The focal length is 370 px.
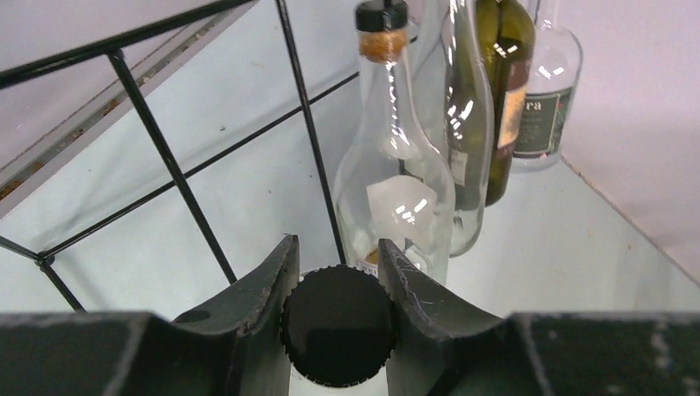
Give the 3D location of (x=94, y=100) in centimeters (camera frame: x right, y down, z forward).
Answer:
(-25.4, -9.7, 36.6)

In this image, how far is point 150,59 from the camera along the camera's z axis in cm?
40.0

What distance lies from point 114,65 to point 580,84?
0.560m

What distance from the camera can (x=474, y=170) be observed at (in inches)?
12.64

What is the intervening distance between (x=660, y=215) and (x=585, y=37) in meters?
0.344

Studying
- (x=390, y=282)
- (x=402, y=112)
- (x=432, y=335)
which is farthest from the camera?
(x=402, y=112)

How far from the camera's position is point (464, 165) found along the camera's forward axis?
0.315 m

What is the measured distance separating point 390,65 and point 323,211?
0.202 meters

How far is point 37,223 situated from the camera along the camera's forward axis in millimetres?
277

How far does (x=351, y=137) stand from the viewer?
425 millimetres

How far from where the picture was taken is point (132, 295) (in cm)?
28.9

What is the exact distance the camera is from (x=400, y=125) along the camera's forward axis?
0.233 metres

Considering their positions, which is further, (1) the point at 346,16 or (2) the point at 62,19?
(1) the point at 346,16

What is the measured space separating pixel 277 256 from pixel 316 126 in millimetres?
306

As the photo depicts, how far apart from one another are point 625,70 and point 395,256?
520 mm

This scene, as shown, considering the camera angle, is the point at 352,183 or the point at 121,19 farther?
the point at 121,19

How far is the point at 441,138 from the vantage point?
0.298 meters

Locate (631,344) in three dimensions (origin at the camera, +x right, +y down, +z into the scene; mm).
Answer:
(24, 12, 31)

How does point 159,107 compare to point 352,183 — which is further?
point 159,107

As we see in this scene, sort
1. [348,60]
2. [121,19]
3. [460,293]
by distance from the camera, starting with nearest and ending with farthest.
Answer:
1. [121,19]
2. [460,293]
3. [348,60]

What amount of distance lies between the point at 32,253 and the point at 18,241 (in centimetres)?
1.5

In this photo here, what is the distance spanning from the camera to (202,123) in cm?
35.6

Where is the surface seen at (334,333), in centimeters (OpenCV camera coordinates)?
(-0.4, 3.4, 9.3)
